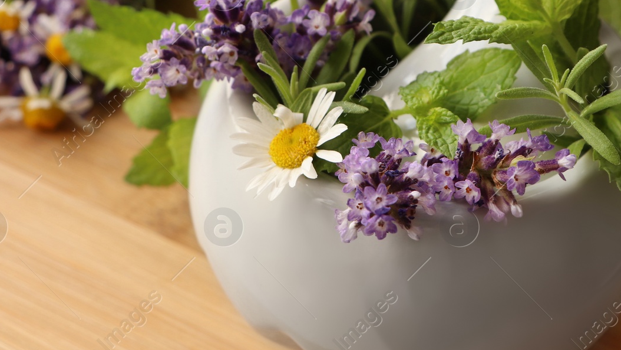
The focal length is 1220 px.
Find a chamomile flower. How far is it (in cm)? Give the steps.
Pixel: (288, 142)
Opposite edges: (241, 167), (341, 110)
Size in pixels = √((341 - 241)² + (167 - 110)²) = 115 px
Physical size ≈ 2.5 cm
Depth = focal length × physical size / size in pixels = 1220 × 2.5 / 115 = 26.5 cm
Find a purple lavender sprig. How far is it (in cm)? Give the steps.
Pixel: (439, 178)
Opposite edges: (335, 212), (572, 155)
Size in pixels = √((572 - 335)² + (212 - 155)²) = 244 px
Physical size ≈ 5.0 cm
Depth = focal length × physical size / size in pixels = 1220 × 5.0 / 244 = 25.0 cm
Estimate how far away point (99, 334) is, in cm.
32.1
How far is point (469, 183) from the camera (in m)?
0.246
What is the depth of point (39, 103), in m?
0.385
